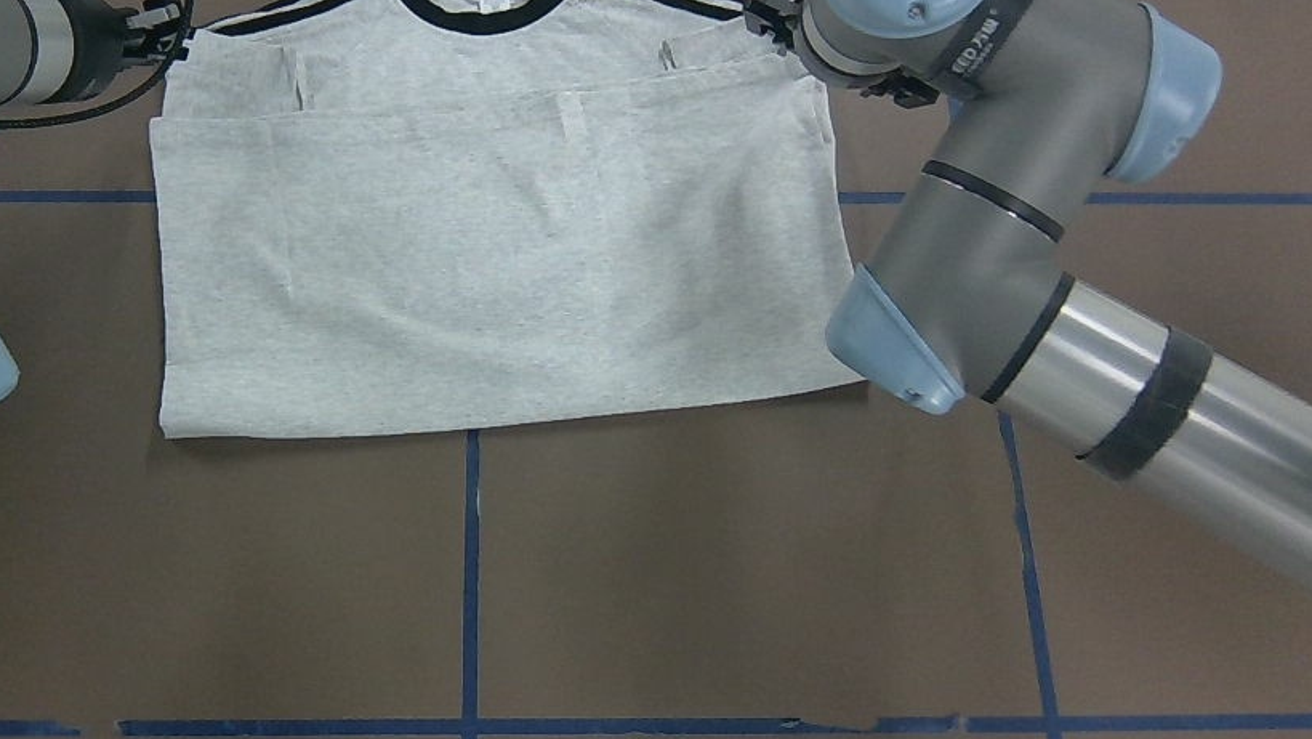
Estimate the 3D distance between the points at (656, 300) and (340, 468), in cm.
26.9
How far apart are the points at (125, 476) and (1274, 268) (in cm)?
90.3
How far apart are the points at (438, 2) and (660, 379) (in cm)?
38.4
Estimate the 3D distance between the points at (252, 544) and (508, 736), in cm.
22.3
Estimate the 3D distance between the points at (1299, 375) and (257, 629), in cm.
80.2
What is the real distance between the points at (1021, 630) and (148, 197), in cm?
72.8
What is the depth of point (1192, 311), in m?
0.87
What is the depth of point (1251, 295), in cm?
87.7
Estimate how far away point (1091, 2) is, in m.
0.53
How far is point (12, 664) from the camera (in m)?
0.77
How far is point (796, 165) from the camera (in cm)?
88.8
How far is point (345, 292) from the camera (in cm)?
85.4
